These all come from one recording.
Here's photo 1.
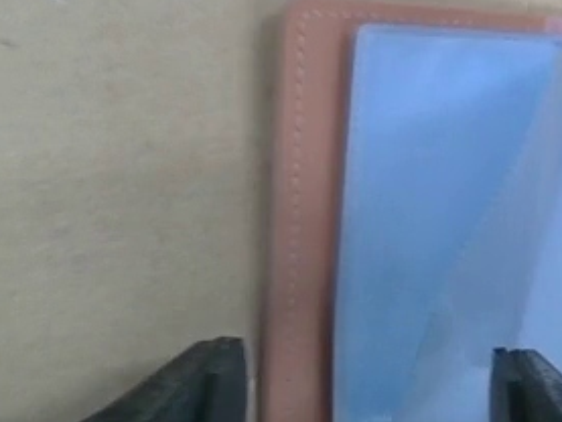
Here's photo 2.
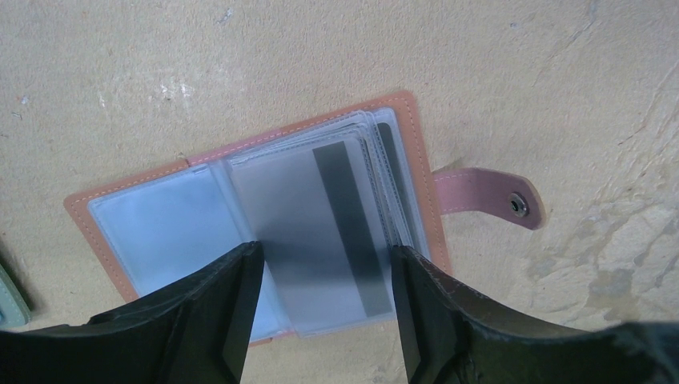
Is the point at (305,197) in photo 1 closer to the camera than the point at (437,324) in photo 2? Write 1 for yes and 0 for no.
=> 0
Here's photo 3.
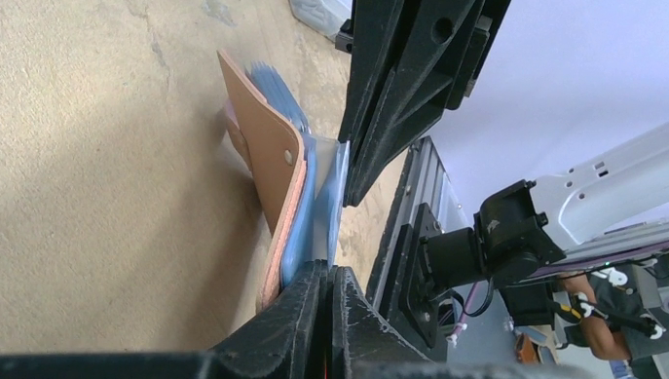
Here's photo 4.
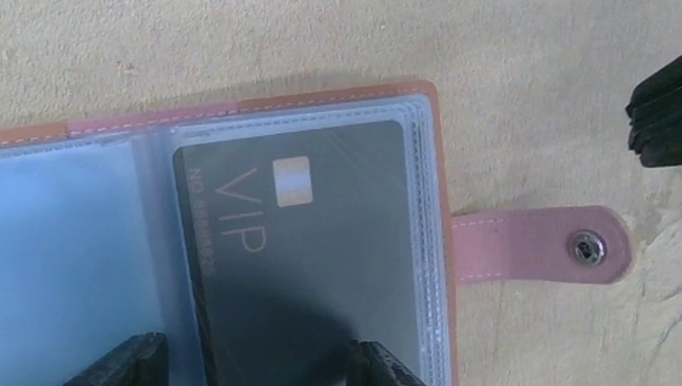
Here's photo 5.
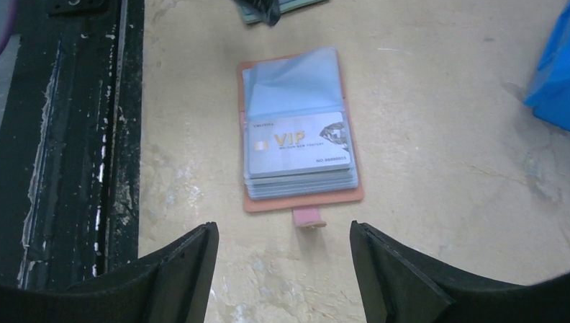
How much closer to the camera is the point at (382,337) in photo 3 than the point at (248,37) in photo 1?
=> 88mm.
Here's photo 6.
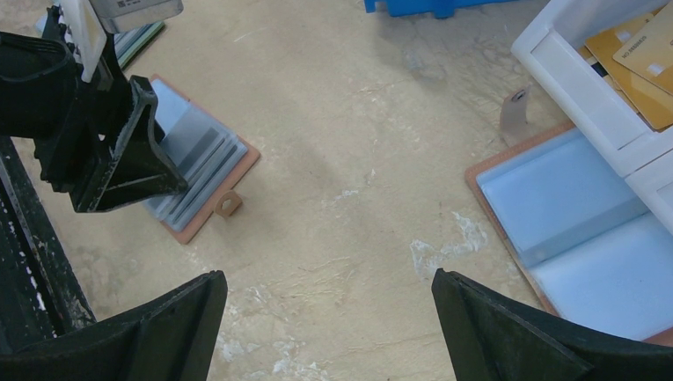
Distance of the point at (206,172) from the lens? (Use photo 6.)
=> 322mm.
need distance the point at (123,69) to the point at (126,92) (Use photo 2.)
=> 9mm.
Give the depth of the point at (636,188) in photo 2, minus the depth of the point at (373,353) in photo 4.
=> 45mm.
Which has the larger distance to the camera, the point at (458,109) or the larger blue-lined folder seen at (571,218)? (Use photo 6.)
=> The point at (458,109).
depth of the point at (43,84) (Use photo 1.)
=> 159mm.
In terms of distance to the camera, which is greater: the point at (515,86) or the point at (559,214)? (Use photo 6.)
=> The point at (515,86).
